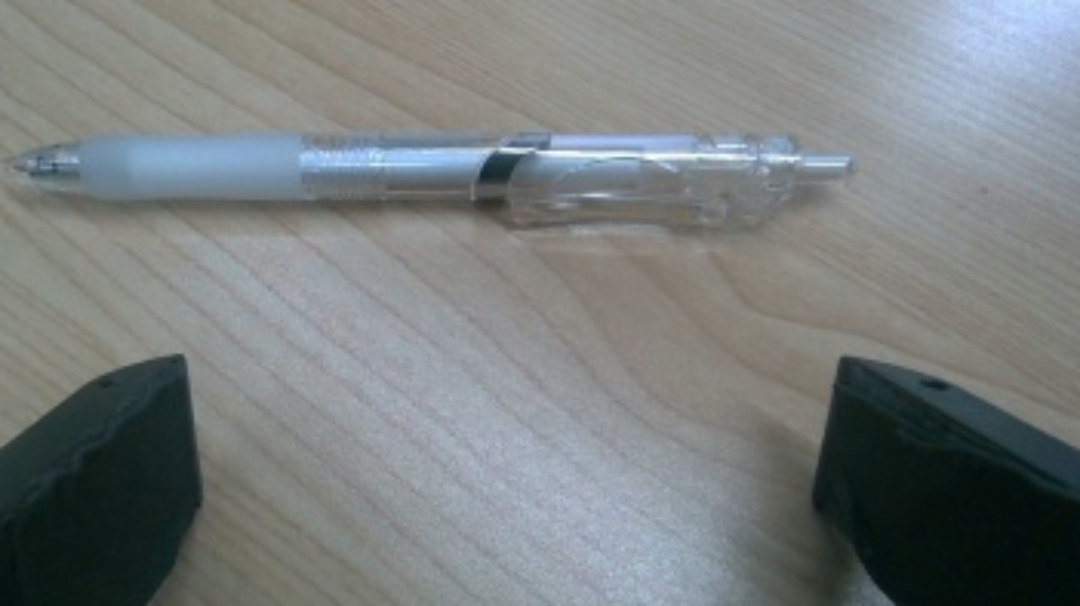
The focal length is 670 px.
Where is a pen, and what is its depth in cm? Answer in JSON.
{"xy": [570, 179], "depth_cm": 11.5}
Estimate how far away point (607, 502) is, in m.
0.098
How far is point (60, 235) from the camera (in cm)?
12.0
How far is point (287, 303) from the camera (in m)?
0.114
